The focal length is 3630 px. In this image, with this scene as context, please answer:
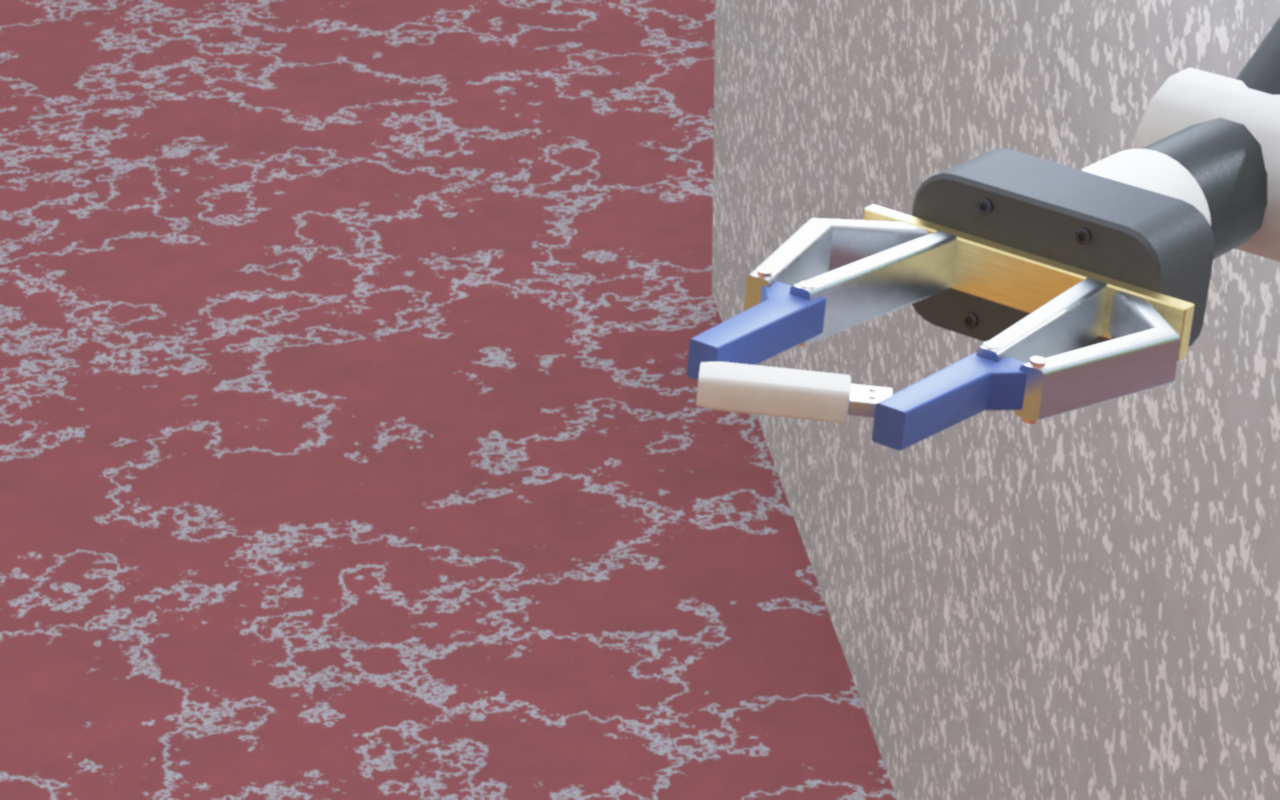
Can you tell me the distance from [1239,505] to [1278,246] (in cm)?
44.0

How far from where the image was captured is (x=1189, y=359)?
1.681 meters

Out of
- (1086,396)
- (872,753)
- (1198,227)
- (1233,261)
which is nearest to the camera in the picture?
(1086,396)

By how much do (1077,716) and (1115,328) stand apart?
0.894 meters

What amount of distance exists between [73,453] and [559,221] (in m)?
0.641

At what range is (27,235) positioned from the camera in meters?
3.413

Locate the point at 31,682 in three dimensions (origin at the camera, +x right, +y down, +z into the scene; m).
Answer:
(-0.441, 0.205, 2.636)

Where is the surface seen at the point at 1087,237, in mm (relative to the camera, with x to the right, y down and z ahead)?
(133, -48, 1079)

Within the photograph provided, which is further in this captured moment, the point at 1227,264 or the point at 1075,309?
the point at 1227,264

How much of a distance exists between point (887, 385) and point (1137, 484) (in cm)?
66.4

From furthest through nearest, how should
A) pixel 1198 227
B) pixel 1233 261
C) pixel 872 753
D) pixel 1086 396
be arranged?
pixel 872 753
pixel 1233 261
pixel 1198 227
pixel 1086 396

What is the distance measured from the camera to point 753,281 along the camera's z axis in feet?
3.473

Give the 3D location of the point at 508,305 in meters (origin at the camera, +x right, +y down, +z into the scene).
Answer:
(-0.118, -0.085, 3.264)

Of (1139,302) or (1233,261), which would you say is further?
(1233,261)

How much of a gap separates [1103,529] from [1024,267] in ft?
2.593

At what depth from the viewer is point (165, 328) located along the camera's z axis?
3.216m

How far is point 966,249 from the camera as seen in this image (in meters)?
1.100

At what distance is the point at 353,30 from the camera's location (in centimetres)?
394.9

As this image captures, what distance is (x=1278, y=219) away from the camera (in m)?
1.177

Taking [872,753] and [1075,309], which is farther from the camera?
[872,753]

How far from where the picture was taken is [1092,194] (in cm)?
109.7

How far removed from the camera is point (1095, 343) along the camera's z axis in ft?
3.574

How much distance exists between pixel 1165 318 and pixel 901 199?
4.270 feet
